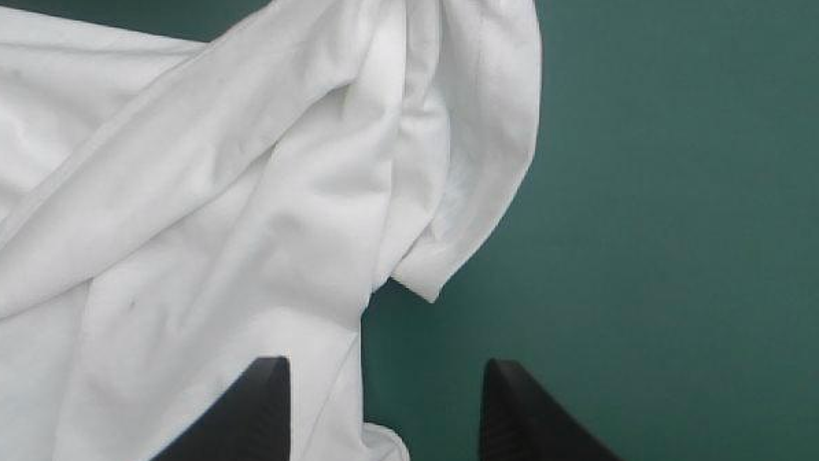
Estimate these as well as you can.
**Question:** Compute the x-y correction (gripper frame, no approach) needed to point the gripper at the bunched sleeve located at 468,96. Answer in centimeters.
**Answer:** right: 3.3 cm, up: 2.9 cm

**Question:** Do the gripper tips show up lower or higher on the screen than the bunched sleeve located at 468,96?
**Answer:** lower

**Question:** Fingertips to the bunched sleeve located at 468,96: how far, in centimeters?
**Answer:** 16.3 cm

